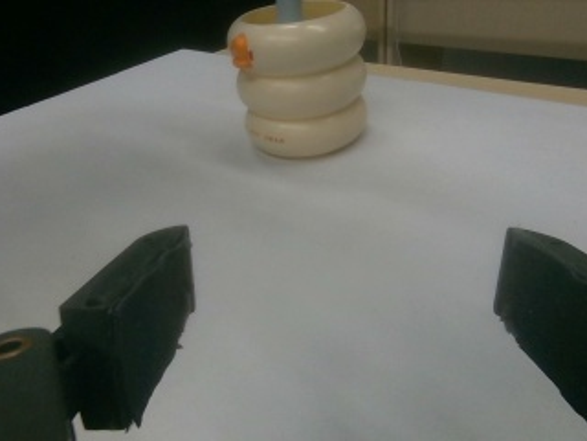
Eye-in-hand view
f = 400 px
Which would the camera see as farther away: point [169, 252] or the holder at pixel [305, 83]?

the holder at pixel [305, 83]

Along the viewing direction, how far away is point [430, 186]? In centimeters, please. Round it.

27 cm

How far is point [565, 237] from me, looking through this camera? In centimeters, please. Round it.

22 cm

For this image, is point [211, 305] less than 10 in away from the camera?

yes

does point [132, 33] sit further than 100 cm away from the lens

no

